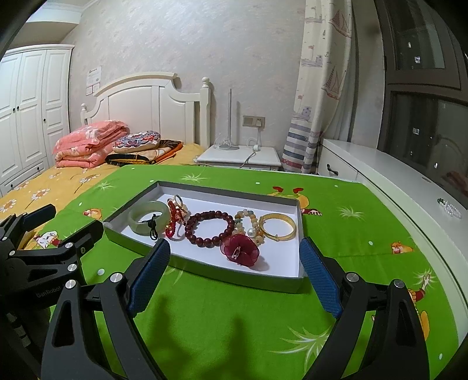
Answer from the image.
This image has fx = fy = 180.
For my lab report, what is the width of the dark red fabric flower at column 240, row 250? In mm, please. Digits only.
49
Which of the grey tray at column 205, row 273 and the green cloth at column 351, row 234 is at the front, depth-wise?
grey tray
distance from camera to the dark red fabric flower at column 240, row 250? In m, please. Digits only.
0.207
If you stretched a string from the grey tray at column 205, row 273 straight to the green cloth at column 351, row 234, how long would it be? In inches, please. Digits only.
10.0
